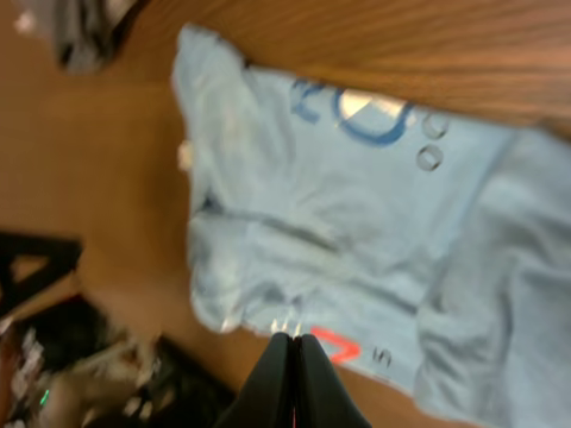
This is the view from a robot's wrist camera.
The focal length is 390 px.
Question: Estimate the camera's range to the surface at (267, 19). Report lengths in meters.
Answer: 0.300 m

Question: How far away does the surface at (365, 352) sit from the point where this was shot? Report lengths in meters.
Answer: 0.293 m

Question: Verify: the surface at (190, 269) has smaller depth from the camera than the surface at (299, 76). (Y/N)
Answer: N

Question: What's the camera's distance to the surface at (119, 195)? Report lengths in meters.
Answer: 0.596 m

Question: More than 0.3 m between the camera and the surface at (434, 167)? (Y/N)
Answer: N

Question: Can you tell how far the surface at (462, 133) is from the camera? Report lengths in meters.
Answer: 0.206 m

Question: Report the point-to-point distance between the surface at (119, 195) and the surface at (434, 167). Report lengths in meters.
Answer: 0.508 m

